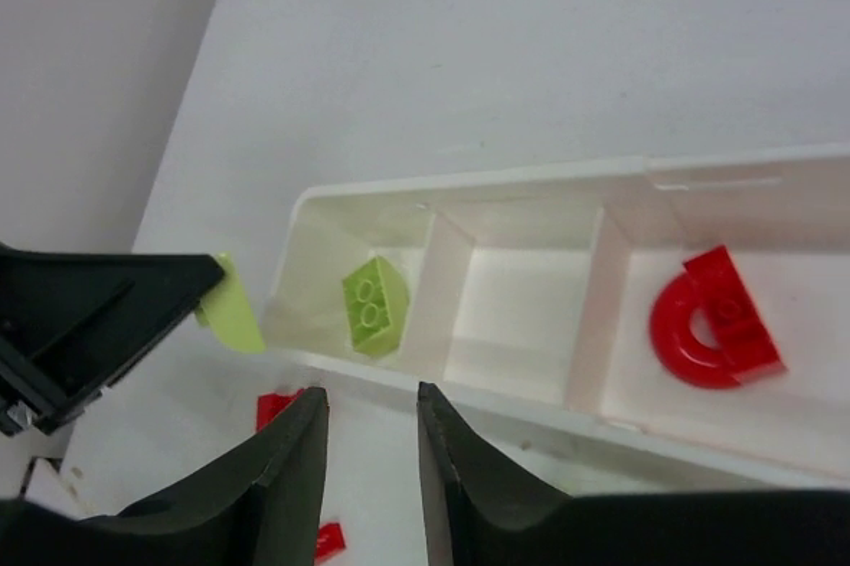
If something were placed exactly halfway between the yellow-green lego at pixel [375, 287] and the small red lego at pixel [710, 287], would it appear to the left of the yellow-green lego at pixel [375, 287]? no
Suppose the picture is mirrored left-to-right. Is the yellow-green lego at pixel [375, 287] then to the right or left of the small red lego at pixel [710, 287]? right
